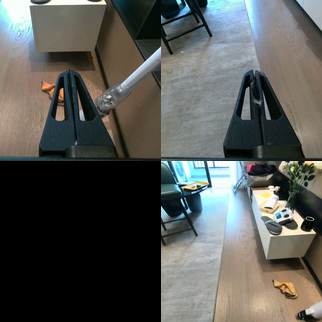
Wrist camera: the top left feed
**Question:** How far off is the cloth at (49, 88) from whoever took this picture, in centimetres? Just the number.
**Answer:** 82.3

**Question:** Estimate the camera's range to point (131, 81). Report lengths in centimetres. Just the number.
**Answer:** 47.5

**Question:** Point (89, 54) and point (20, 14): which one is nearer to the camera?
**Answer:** point (89, 54)

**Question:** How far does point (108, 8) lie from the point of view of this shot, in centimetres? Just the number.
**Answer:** 84.1

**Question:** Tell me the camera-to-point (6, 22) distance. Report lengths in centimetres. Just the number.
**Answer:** 121.4

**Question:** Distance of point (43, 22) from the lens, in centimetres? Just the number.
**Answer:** 73.4

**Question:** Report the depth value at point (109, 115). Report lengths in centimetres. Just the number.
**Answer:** 81.9

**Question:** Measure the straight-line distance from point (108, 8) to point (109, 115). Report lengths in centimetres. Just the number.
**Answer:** 61.0

